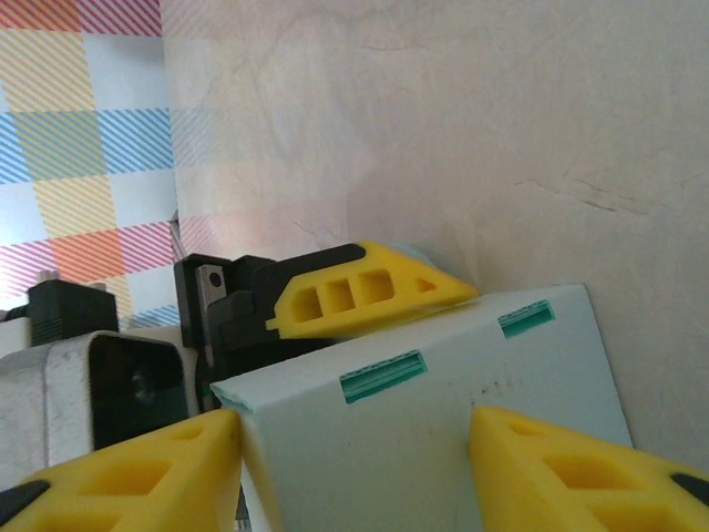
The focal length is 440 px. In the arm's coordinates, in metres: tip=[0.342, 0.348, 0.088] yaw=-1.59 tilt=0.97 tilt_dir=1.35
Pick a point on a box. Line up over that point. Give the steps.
Box: at (356, 426)
Going straight down, the gripper lands at: (562, 335)
Gap right in the picture ~ 0.007 m, after correcting for the viewing angle (in raw pixels, the point is left of the landing spot)
Gap up in the picture ~ 0.007 m, after correcting for the viewing angle (in raw pixels, the point is below the landing spot)
Picture right, in the arm's axes = (cos(yaw), sin(yaw)) = (cos(-1.59), sin(-1.59)) = (-0.019, -1.000)
Picture up, in the arm's axes = (-sin(yaw), cos(yaw)) = (1.000, -0.019)
Move = gap right * picture right + gap up * picture up = 0.007 * (-0.019, -1.000) + 0.007 * (1.000, -0.019) = (0.007, -0.007) m
New position = tip + move = (0.342, 0.348) + (0.007, -0.007) = (0.349, 0.341) m
Length of the move = sqrt(0.007**2 + (-0.007)**2) = 0.010 m
Already lined up (within 0.02 m)? 0.010 < 0.02, so yes
